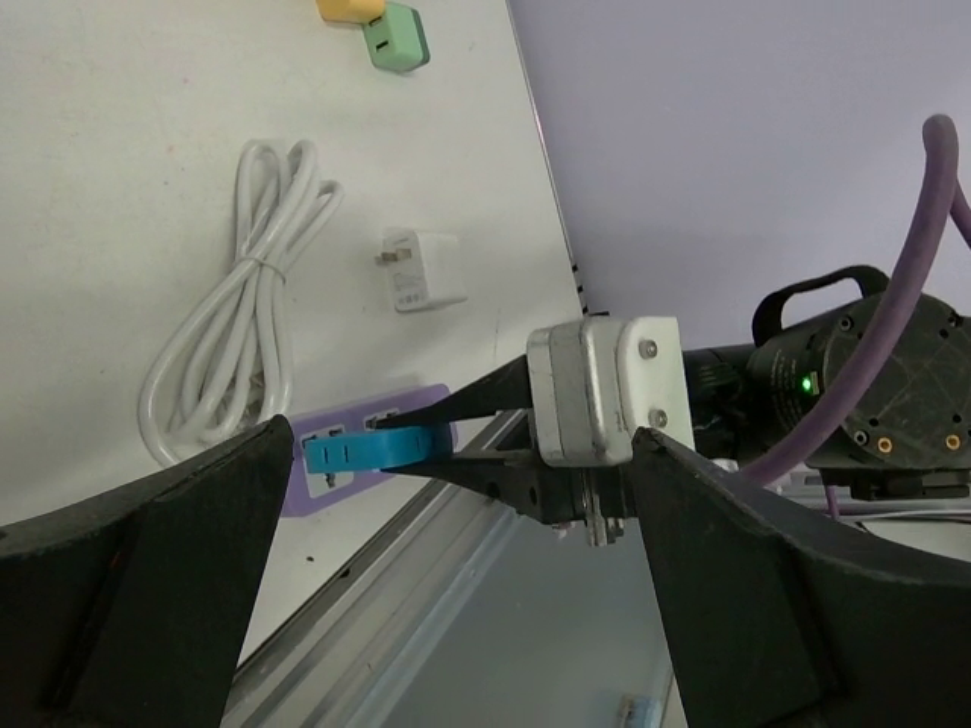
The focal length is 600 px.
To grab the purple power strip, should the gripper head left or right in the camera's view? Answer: left
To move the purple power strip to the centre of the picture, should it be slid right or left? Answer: right
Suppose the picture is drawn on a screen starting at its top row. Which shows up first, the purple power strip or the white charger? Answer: the white charger
